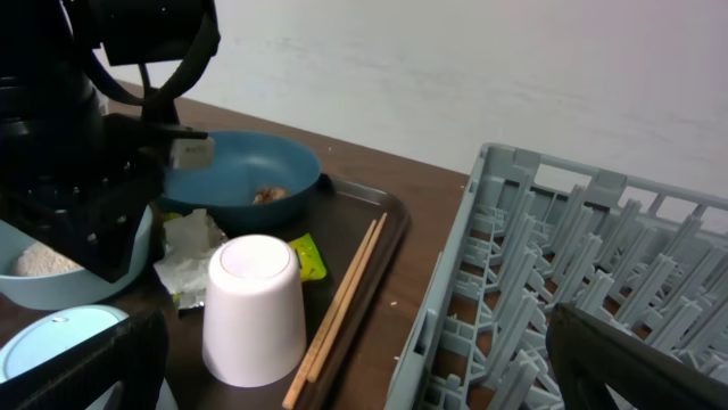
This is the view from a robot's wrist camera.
Relative to the gripper, how far over to the left or right is the round pale blue bowl at pixel 262,160, in millimeters? Just the number. Positive means right.
=> -136
By how much should the gripper move forward to bring its tips level with the round pale blue bowl at pixel 262,160, in millimeters? Just the number.
=> 404
